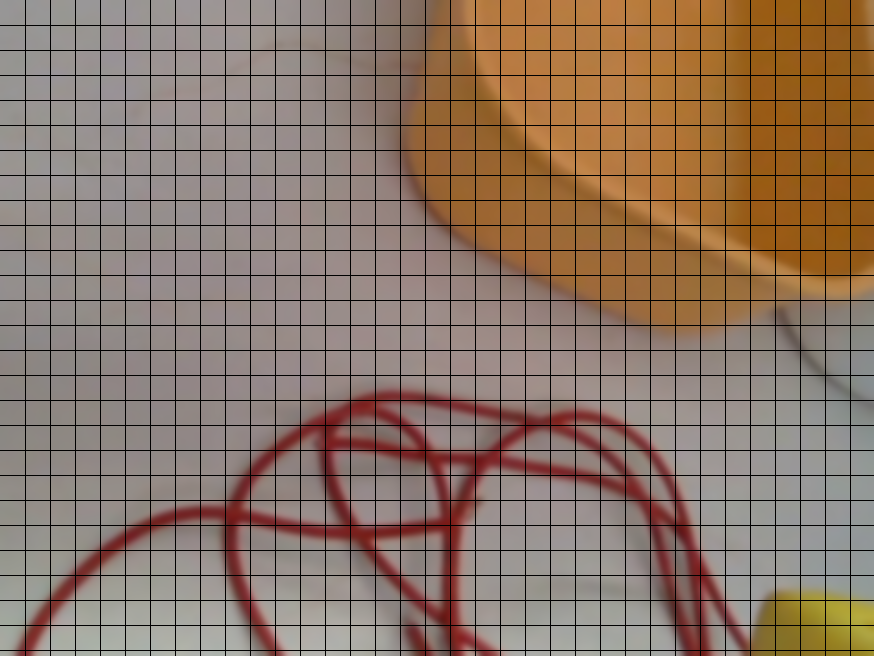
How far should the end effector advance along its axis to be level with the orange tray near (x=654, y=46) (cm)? 31.6
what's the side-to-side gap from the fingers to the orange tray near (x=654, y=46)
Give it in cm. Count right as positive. 14.6
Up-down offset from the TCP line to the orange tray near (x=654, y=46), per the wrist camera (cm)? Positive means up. 2.3
